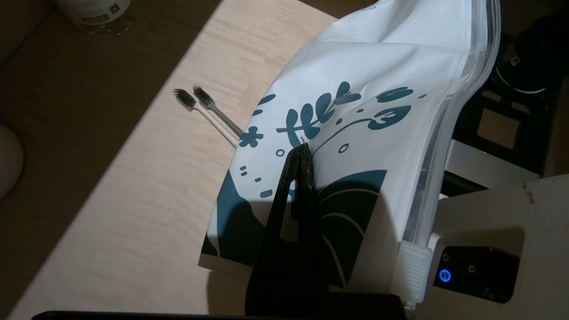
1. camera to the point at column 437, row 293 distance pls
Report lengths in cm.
28.8 centimeters
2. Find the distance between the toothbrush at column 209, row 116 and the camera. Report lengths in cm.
29.3 centimeters
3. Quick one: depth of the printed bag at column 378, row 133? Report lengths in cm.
8.9 centimeters
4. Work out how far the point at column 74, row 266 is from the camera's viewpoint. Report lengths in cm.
25.1 centimeters
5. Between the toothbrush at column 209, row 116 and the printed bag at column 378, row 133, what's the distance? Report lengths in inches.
9.2 inches
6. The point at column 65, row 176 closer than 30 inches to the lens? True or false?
true
